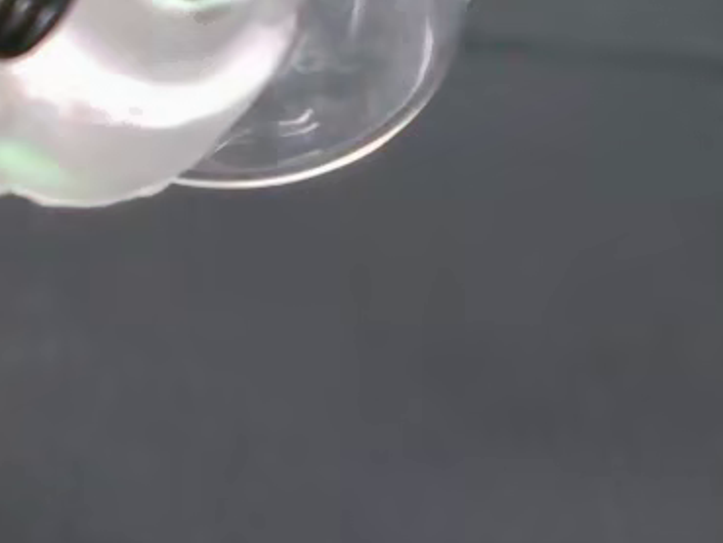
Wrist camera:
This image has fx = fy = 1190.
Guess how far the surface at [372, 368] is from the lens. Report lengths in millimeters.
~262 millimeters
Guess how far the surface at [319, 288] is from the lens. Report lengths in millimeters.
~278 millimeters
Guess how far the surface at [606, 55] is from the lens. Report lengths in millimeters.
~368 millimeters
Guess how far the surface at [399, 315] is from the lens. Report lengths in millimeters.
~275 millimeters
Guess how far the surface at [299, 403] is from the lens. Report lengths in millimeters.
~252 millimeters
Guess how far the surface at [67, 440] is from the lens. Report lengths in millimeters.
~238 millimeters
